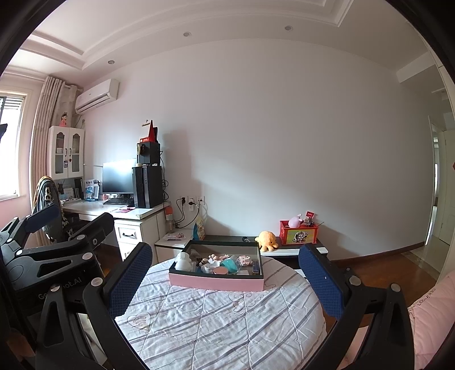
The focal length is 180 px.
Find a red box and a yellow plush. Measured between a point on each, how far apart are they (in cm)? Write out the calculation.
Red box: at (298, 234), depth ≈ 136.2 cm
Yellow plush: at (266, 240), depth ≈ 132.2 cm
Gap in the image plane ≈ 28.9 cm
Depth gap = 136.2 − 132.2 = 4.0 cm
Straight-line distance = √(gap in the image plane² + depth gap²) = √(28.9² + 4.0²) = 29.2 cm
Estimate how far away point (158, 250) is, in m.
1.372
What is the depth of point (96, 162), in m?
1.803
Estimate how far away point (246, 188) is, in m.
1.582
